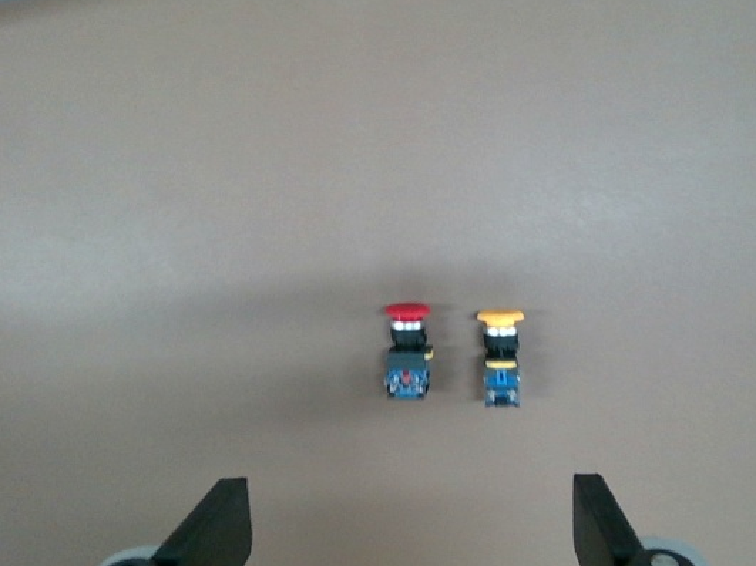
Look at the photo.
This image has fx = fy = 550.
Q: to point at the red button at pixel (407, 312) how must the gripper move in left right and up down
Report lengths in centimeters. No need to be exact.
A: Just 2cm left and 0cm up.
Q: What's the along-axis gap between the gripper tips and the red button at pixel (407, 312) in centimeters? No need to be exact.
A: Looks like 30cm.
